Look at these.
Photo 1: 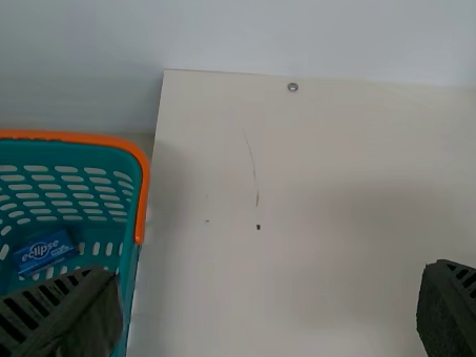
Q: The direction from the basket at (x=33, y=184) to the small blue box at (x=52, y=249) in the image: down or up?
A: down
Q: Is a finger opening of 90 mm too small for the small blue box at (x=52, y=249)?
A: No
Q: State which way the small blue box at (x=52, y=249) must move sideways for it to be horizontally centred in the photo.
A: right
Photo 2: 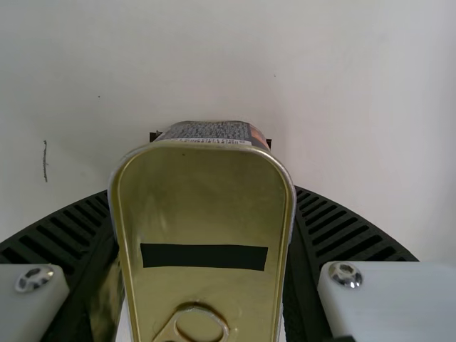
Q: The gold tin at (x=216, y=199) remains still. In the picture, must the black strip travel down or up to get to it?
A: up
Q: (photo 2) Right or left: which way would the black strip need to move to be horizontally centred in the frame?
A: right
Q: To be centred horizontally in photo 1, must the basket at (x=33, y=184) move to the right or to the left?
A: right
